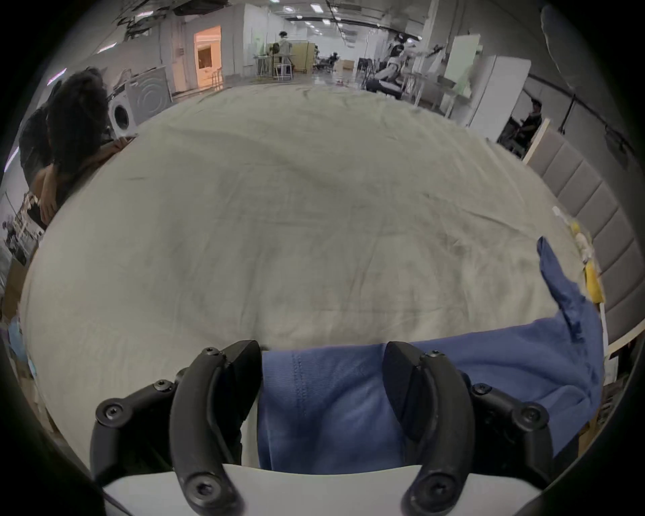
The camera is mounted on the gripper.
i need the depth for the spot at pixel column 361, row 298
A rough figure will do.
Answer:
113 mm
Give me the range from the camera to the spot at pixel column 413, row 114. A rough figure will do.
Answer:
422 mm
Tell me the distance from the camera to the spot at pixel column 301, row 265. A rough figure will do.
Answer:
122 mm
